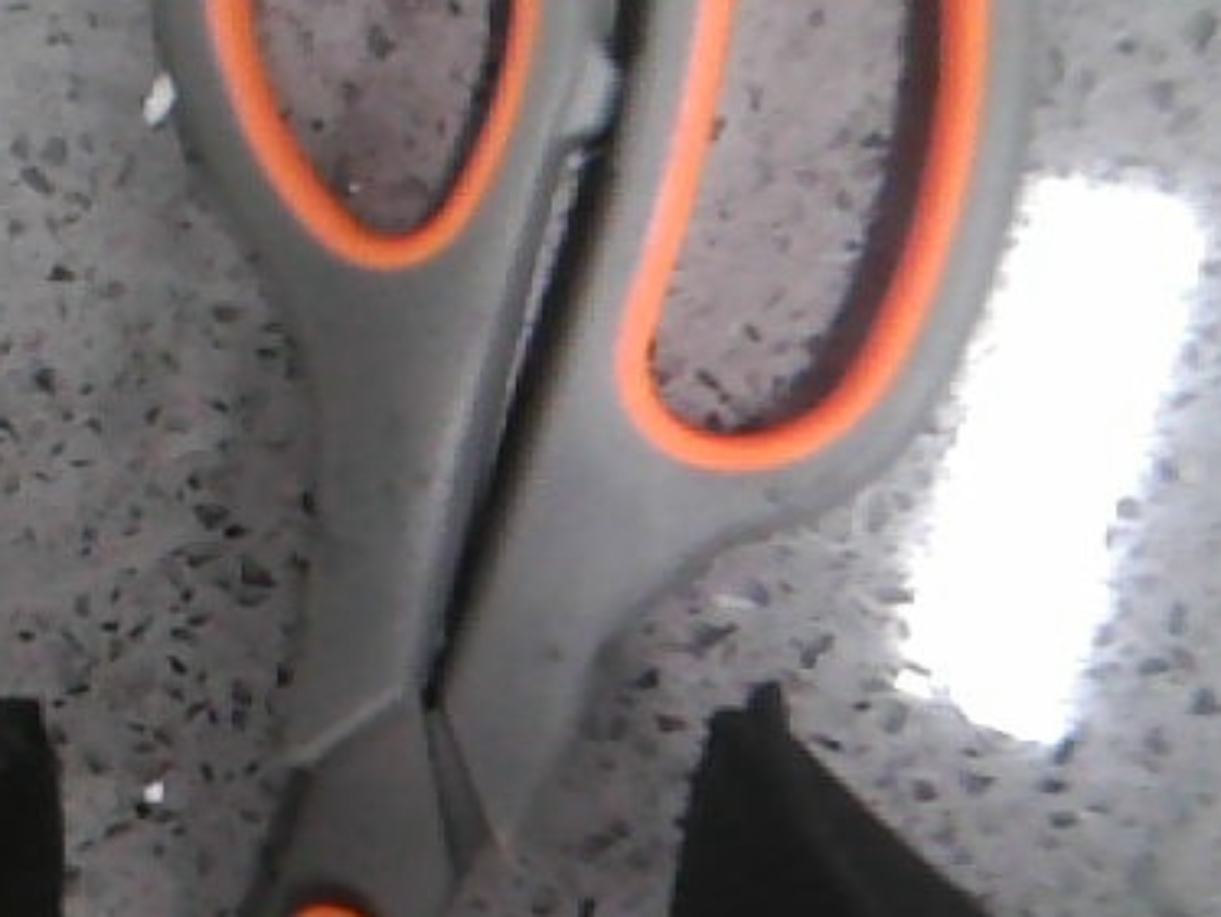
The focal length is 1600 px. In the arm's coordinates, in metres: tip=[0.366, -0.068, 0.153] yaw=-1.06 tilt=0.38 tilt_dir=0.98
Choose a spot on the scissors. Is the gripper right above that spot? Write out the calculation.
Scissors: at (517, 491)
Spot straight below the gripper: (418, 729)
Gap right in the picture ≈ 0.008 m
Gap up in the picture ≈ 0.021 m
Picture right, in the arm's axes = (cos(yaw), sin(yaw)) = (cos(-1.06), sin(-1.06)) = (0.489, -0.872)
Picture up, in the arm's axes = (-sin(yaw), cos(yaw)) = (0.872, 0.489)
Move = gap right × picture right + gap up × picture up = 0.008 × (0.489, -0.872) + 0.021 × (0.872, 0.489) = (0.022, 0.003) m
New position = tip + move = (0.366, -0.068) + (0.022, 0.003) = (0.388, -0.065) m
Distance to move = √(0.022² + 0.003²) = 0.022 m
Lined up (within 0.02 m)? 0.022 ≥ 0.02, so no
